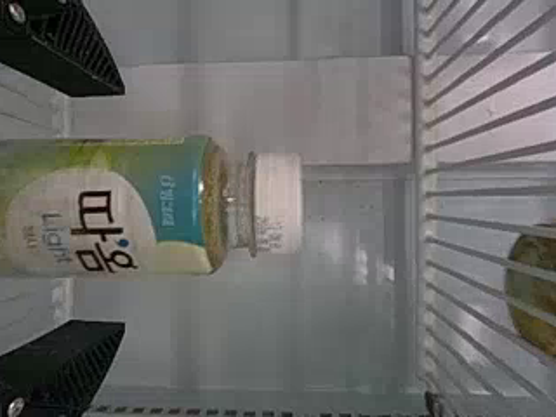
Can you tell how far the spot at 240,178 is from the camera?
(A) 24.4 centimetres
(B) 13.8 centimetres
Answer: B
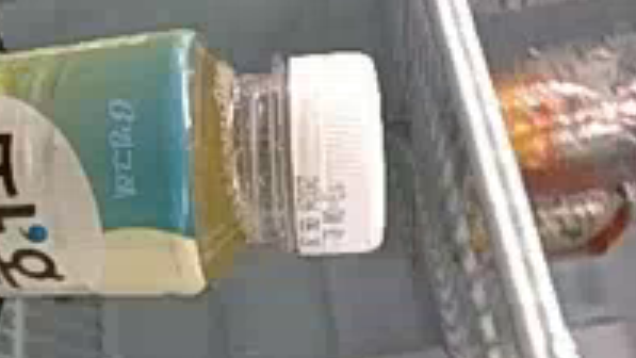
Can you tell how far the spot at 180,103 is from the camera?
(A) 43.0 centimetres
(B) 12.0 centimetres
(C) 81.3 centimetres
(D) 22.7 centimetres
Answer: B
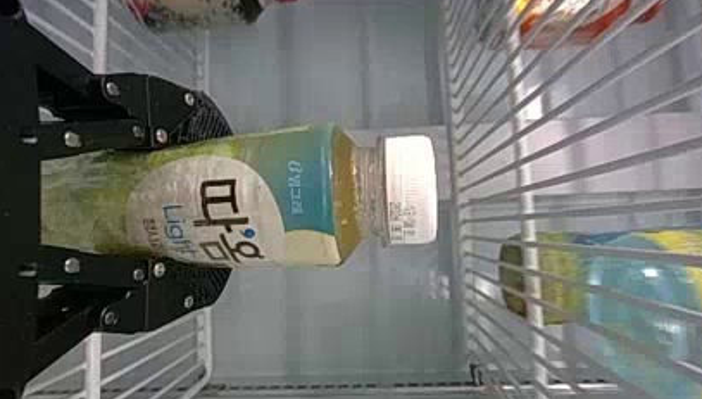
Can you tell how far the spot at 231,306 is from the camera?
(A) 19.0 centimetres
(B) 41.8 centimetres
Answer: B
